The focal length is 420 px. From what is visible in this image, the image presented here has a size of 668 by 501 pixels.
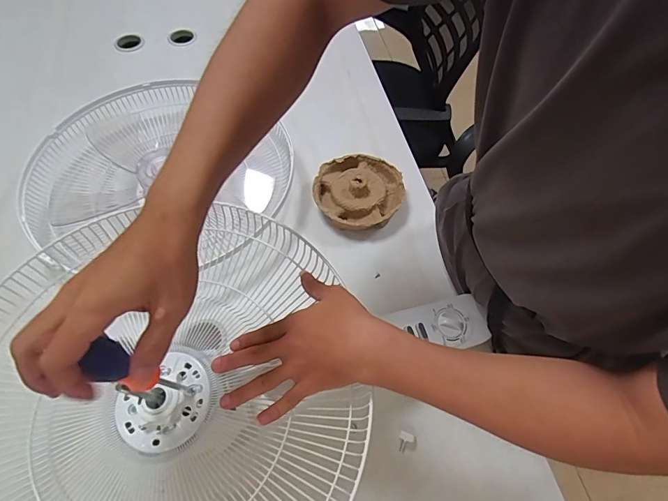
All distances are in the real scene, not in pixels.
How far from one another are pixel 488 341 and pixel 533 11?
0.44 m

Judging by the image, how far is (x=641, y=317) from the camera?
278 millimetres

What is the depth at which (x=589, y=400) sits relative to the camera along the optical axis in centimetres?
31.1

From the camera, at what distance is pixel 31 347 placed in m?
0.29

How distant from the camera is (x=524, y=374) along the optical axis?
1.110 feet

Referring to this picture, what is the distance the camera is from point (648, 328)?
0.28 meters

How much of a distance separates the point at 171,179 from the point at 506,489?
0.55 metres

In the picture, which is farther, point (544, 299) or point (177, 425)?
point (177, 425)

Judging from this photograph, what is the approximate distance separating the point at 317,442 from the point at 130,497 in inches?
7.33

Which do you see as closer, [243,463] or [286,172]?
[243,463]

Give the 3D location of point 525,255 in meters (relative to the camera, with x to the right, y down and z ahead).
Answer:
(0.177, 0.004, 0.376)

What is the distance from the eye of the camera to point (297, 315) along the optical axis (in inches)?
16.95

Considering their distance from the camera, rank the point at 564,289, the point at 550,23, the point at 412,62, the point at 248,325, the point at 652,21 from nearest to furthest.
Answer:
the point at 652,21
the point at 550,23
the point at 564,289
the point at 248,325
the point at 412,62

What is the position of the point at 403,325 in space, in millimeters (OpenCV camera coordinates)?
(95, 102, 560)

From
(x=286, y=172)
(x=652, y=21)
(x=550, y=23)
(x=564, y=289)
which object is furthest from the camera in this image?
(x=286, y=172)

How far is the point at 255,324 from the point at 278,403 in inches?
9.86

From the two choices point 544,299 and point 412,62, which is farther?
point 412,62

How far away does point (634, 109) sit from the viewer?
22.0 cm

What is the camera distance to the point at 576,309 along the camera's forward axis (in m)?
0.33

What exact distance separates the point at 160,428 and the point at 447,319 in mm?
373

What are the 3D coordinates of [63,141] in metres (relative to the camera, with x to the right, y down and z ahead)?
(-0.505, -0.205, 0.810)

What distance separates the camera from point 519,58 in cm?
29.9

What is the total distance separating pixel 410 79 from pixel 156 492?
1322mm
